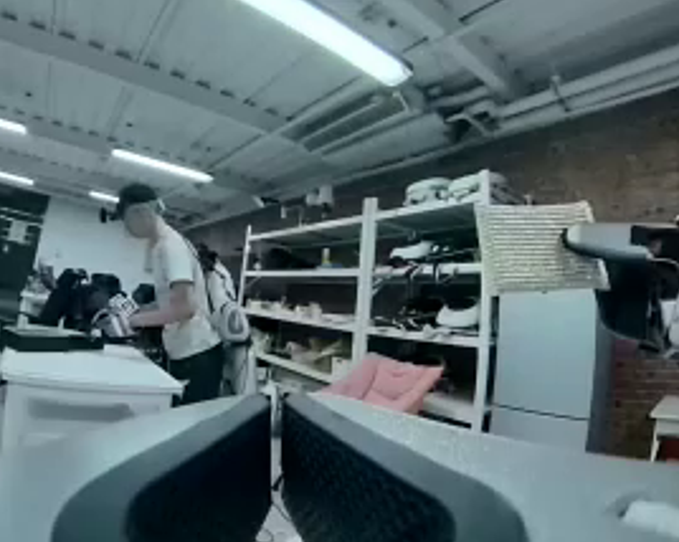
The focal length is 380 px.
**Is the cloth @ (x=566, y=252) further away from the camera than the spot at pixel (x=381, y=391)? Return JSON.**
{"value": false}

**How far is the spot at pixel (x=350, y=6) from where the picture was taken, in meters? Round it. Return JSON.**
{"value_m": 2.19}

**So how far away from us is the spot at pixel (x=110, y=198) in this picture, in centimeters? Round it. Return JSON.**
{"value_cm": 516}

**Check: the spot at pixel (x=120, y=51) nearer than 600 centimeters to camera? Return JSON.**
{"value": true}

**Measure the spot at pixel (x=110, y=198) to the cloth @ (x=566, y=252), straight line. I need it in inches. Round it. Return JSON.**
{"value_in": 242}

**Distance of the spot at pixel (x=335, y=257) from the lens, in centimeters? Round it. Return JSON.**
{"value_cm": 418}

